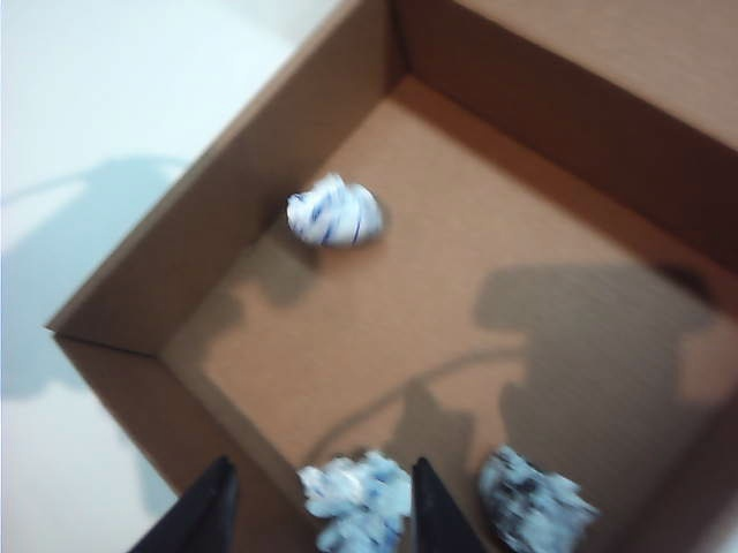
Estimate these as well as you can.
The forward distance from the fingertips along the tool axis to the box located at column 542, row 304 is 12 cm.
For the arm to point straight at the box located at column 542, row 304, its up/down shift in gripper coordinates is 4 cm down.
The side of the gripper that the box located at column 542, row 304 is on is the right.
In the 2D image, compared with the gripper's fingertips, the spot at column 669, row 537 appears lower.
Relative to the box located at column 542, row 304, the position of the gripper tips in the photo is lower.
